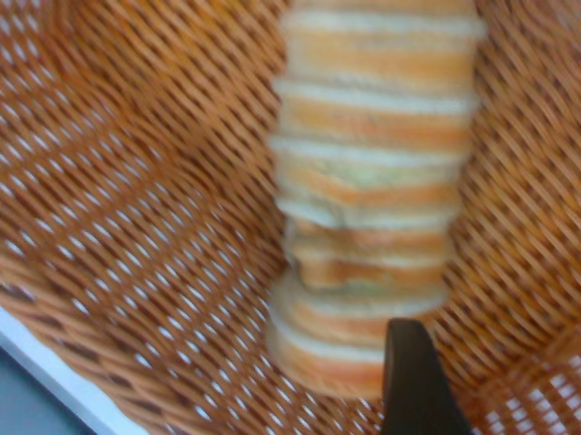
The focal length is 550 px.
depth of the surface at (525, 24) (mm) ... 189
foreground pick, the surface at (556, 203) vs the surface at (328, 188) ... surface at (328, 188)
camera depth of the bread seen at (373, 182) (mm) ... 167
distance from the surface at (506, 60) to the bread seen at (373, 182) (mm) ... 72
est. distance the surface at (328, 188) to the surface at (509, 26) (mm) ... 87
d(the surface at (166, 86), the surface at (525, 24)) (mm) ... 131
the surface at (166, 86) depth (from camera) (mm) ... 215
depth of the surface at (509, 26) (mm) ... 190
